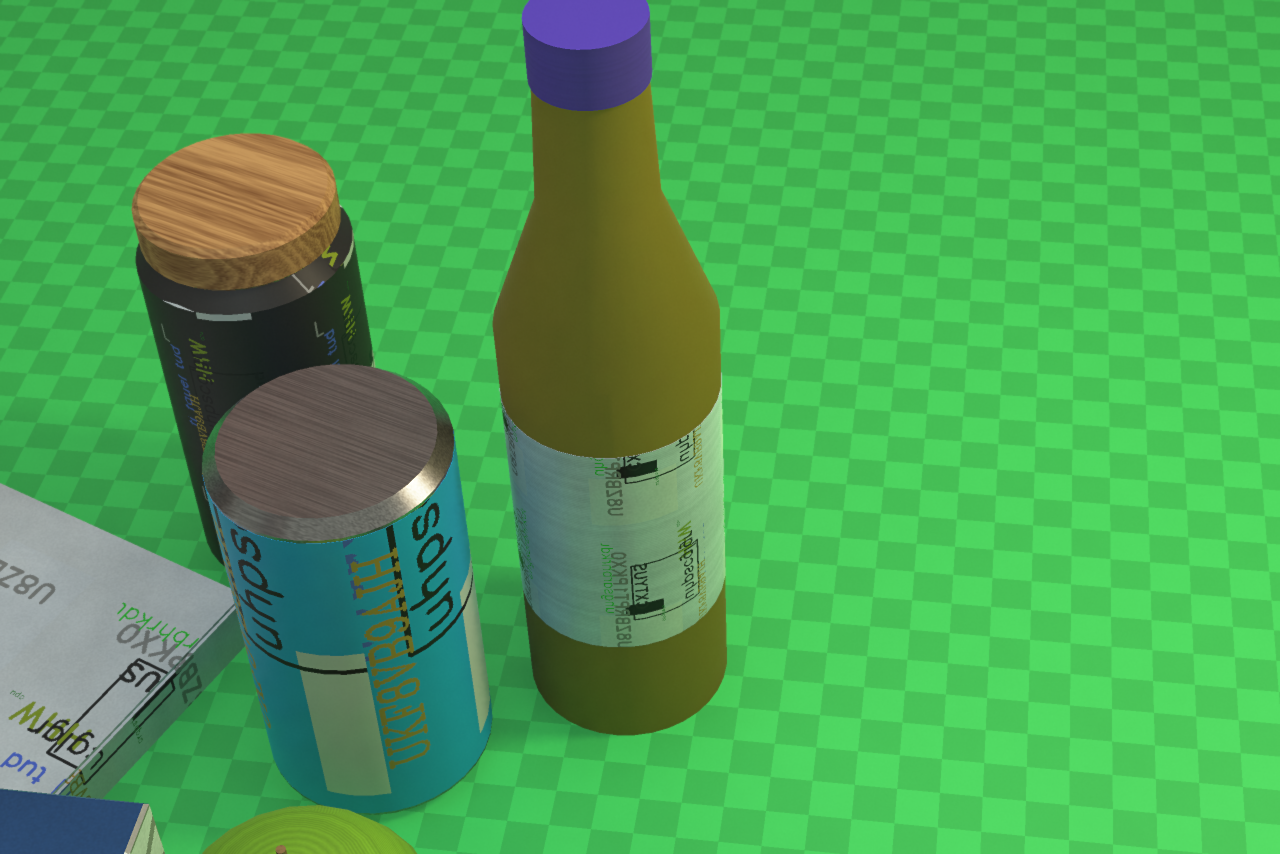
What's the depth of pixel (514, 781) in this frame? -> 25.0 inches
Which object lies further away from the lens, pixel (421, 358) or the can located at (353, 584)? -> pixel (421, 358)
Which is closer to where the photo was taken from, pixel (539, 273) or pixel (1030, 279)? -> pixel (539, 273)
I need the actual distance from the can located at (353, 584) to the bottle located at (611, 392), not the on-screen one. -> 3.3 inches
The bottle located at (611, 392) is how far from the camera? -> 21.7 inches
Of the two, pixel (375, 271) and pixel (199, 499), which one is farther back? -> pixel (375, 271)
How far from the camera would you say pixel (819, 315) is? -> 30.7 inches
